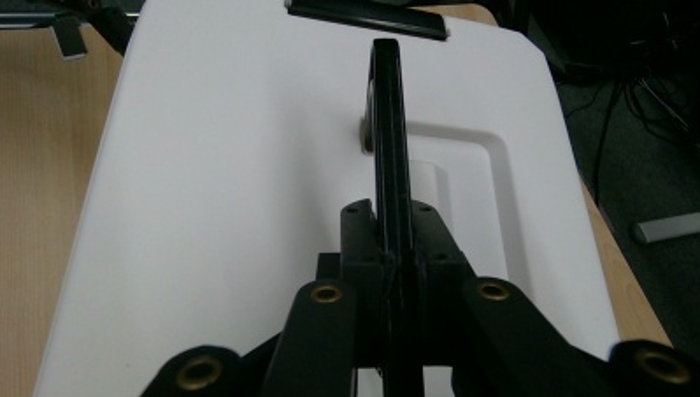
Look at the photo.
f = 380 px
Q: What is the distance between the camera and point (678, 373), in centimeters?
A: 5.4 cm
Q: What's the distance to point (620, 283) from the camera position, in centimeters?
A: 40.3 cm
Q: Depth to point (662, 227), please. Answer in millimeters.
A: 1285 mm
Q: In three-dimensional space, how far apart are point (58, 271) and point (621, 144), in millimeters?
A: 1754 mm
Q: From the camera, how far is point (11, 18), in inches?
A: 14.8 in
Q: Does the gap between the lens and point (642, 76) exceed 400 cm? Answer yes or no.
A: no
